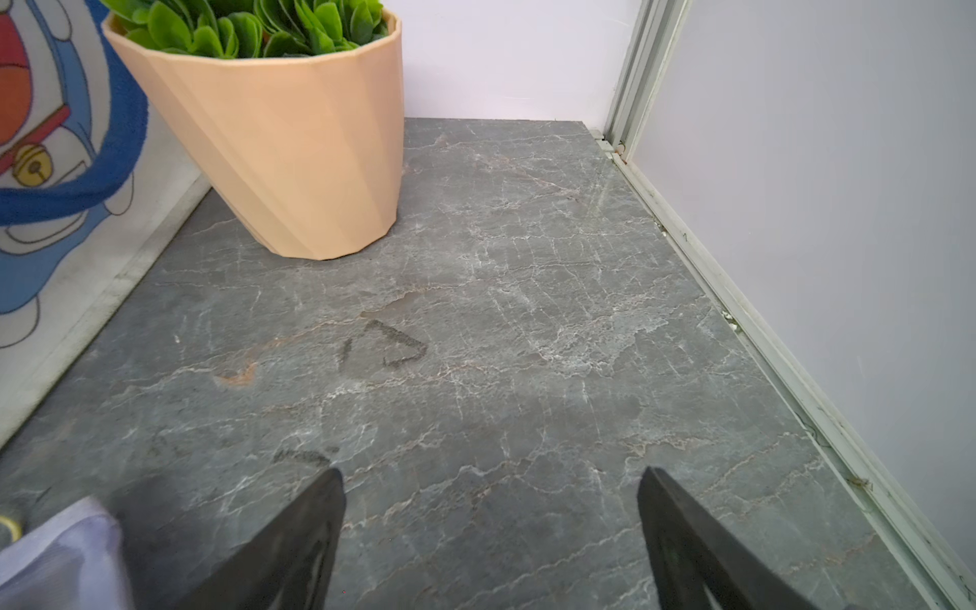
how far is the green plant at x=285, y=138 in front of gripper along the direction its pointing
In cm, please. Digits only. 11.8
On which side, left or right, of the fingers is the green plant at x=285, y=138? left
